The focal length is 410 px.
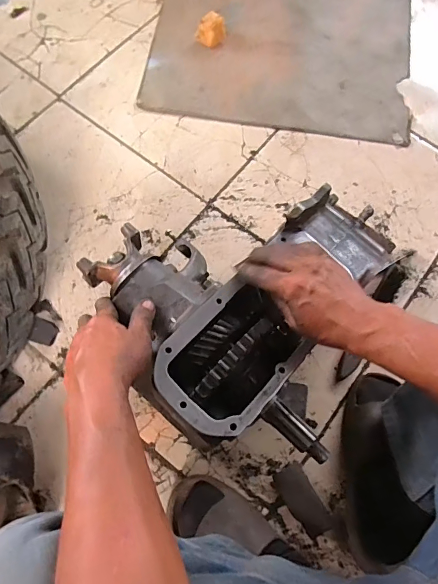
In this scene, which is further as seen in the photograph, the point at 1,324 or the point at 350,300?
the point at 1,324

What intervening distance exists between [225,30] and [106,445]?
3.009 feet

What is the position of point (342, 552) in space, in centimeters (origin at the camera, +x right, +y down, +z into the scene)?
(18.2, 38.4, 60.7)

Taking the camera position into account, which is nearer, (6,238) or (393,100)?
(6,238)

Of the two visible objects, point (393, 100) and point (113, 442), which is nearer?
point (113, 442)

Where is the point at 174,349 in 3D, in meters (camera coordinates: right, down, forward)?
(-0.048, 0.062, 0.446)

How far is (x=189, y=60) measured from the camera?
89.3cm

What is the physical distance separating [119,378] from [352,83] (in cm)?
84.6

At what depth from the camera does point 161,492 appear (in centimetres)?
62.6

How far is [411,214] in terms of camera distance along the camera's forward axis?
79.8 cm

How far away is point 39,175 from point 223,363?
585mm

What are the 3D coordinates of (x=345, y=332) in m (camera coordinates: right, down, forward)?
(0.122, 0.039, 0.399)

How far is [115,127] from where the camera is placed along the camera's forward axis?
845mm

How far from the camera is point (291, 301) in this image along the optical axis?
421mm

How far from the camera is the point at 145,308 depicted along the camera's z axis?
0.463m

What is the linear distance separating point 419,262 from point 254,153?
38.3 centimetres

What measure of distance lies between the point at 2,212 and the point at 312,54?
0.759 meters

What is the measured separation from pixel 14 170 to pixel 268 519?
0.645 m

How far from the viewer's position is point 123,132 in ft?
2.756

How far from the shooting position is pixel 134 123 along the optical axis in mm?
850

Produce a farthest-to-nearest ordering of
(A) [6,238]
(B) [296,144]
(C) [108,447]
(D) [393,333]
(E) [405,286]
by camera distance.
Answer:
1. (B) [296,144]
2. (E) [405,286]
3. (A) [6,238]
4. (D) [393,333]
5. (C) [108,447]

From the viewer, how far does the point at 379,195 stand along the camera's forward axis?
2.664 ft

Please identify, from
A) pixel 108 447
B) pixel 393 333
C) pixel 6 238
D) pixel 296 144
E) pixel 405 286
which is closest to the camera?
pixel 108 447
